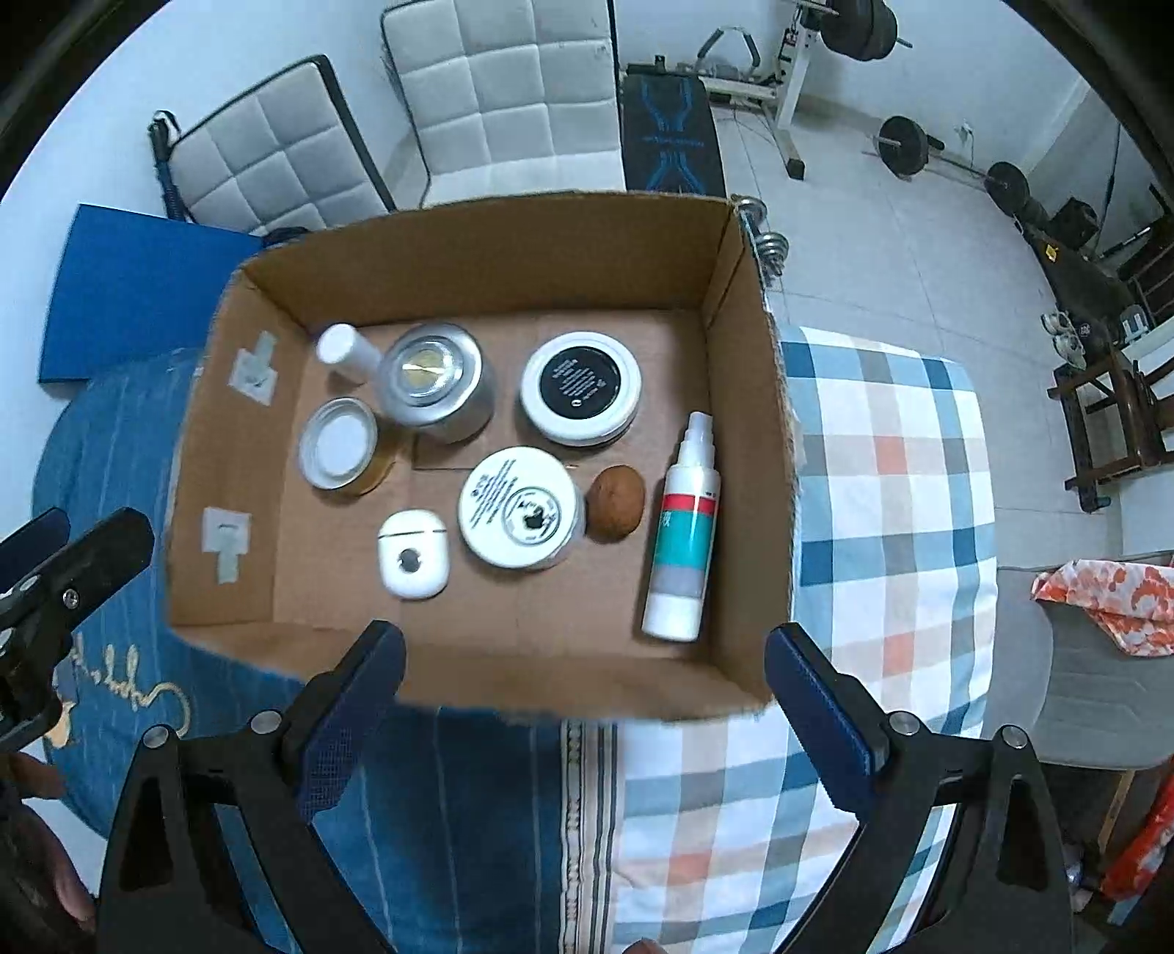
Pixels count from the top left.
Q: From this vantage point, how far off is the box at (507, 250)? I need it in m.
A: 0.242m.
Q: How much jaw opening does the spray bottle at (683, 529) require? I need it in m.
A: 0.032m, roughly.
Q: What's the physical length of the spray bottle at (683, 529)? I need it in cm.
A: Estimated 13.0cm.
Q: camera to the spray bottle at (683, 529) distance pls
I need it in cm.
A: About 23.8cm.
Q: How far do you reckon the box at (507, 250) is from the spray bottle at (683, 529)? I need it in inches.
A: It comes to 7.6in.
